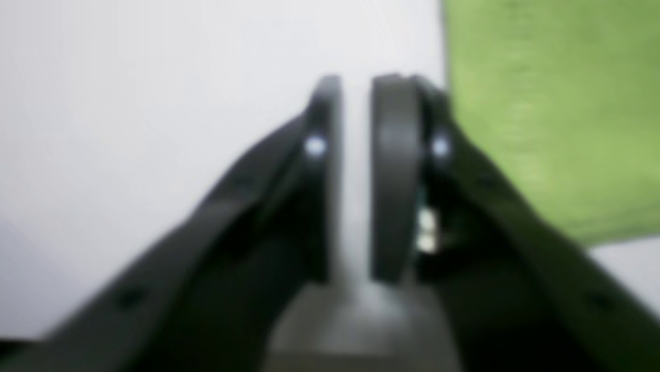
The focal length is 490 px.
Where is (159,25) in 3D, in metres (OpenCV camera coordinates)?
(-0.043, -0.041, 0.126)

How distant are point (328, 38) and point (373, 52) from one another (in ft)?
0.038

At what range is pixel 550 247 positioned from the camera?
0.070 metres

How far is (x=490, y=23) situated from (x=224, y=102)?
0.070 metres

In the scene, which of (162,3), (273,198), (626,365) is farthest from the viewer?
(162,3)

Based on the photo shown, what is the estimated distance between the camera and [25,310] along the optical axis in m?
0.176

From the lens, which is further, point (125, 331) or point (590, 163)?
point (590, 163)

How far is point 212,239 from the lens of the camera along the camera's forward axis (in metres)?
0.075

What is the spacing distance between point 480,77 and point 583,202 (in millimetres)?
37

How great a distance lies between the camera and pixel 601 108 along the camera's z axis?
0.334 feet

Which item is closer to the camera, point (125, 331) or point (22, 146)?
point (125, 331)

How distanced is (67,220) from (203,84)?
6.5cm

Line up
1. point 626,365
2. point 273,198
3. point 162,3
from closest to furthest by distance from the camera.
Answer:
1. point 626,365
2. point 273,198
3. point 162,3

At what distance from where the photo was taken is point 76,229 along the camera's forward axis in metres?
0.158

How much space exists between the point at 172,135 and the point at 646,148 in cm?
11.8

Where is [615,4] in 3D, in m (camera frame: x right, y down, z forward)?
(0.059, -0.037, 0.095)

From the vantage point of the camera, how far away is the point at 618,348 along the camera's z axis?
0.179ft

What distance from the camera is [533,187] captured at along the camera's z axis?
108 mm

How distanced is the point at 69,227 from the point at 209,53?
74mm

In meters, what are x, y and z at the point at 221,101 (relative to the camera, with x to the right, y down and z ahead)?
(-0.028, -0.023, 0.131)

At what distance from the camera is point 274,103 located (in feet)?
0.420

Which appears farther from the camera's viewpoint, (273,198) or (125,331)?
(273,198)

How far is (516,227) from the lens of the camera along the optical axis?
0.242 ft
